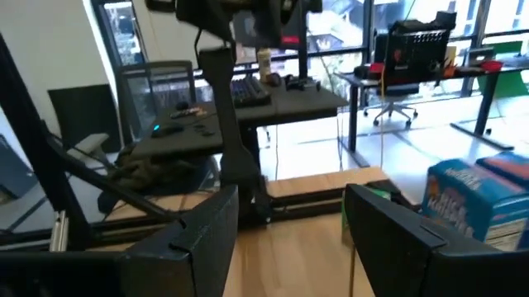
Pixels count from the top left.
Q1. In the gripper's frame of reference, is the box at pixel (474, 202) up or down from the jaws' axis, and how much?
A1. Down 6.8 centimetres.

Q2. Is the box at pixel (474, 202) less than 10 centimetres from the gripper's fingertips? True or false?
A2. False.

